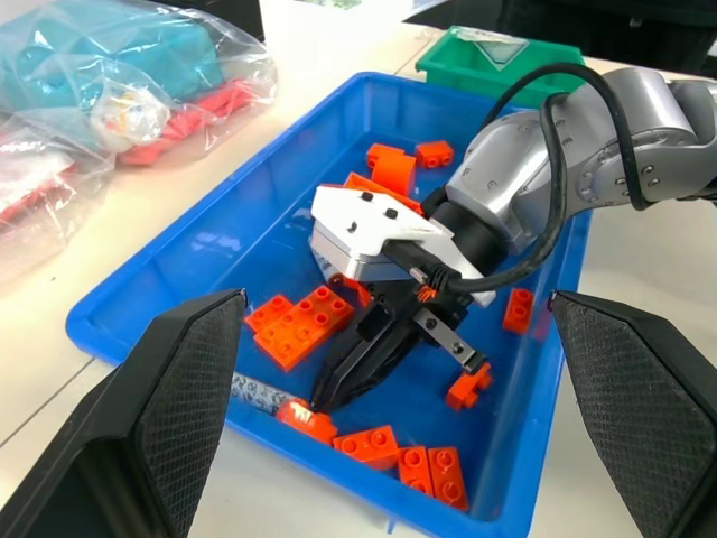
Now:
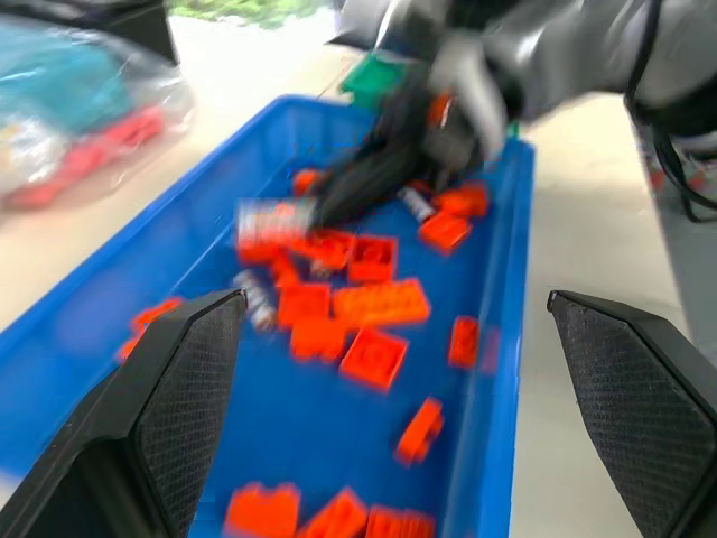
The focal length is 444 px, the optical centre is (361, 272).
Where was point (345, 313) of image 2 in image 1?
hidden
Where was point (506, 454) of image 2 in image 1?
[546, 403]
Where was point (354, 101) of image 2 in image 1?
[427, 80]
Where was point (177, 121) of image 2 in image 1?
[263, 94]
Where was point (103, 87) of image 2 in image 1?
[201, 62]
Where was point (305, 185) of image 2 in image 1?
[376, 157]
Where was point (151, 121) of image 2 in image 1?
[240, 94]
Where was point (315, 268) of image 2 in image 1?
hidden
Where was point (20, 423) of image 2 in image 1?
[134, 339]
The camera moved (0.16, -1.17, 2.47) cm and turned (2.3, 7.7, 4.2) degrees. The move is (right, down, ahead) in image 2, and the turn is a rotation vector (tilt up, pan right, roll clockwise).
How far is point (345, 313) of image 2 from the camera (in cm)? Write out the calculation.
Same point in image 1: hidden, so can't triangulate
Estimated depth ≈ 26.6 cm
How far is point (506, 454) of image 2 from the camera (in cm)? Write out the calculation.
Same point in image 1: (546, 403)
Lens distortion: small
With the camera's turn undone = (546, 403) rotated by (-2.3, -7.7, -4.2) degrees = (490, 405)
Disparity in y = 405 - 454 = -49 px
Pixels from centre = 405 - 272 = 133 px
Depth = (focal length × move down - pixels from centre × move ahead) / disparity = (444 × (-1.17) - 133 × 2.47) / (-49) = (-519.48 - 328.51) / (-49) = -847.99 / (-49) = 17.3 cm
